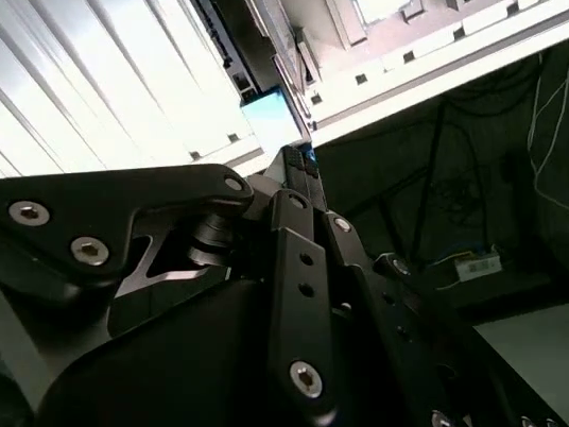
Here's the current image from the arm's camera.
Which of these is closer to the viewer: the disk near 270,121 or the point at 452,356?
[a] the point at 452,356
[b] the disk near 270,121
a
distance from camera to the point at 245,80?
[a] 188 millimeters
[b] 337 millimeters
a
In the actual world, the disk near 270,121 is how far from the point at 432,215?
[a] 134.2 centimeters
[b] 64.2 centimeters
a
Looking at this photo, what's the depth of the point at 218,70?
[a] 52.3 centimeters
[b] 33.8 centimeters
b
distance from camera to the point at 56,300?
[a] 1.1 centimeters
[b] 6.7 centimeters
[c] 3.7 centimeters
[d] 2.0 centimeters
b
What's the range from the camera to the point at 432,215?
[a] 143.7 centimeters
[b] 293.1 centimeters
a
